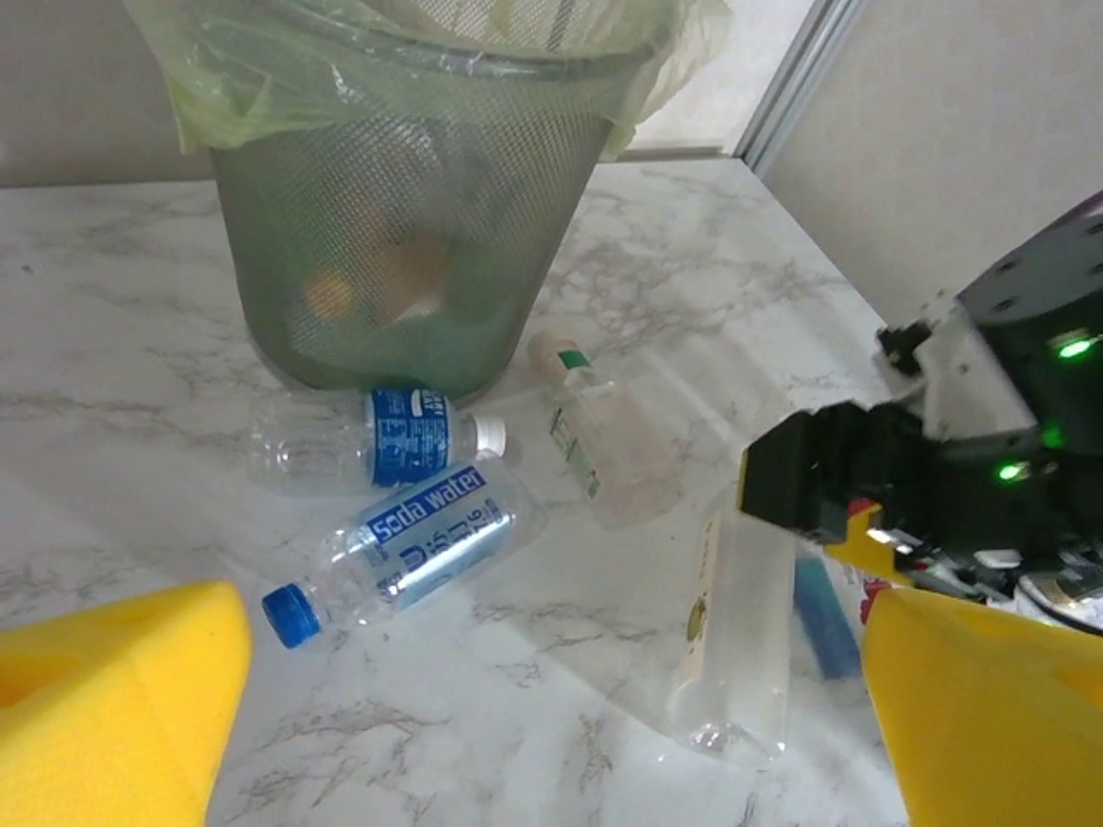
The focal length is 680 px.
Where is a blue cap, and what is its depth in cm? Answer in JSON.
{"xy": [288, 612], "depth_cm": 35.5}
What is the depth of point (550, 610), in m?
0.439
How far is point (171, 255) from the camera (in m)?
0.526
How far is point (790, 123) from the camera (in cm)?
86.8
